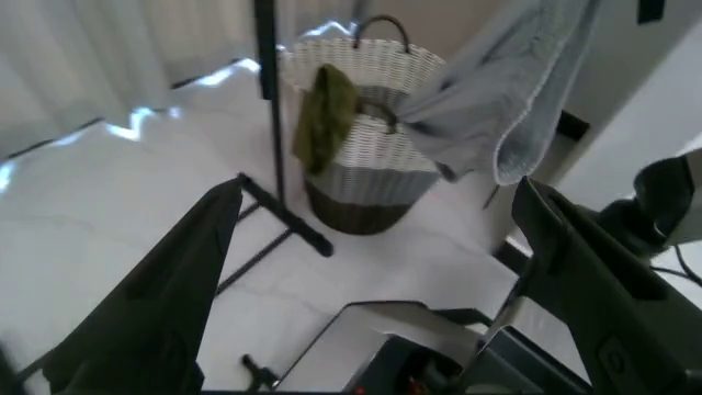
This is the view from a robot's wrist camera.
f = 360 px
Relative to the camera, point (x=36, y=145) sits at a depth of 114.1 cm.
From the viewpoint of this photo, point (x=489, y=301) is 101.2 cm away.
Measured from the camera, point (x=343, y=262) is 102.7 cm away.
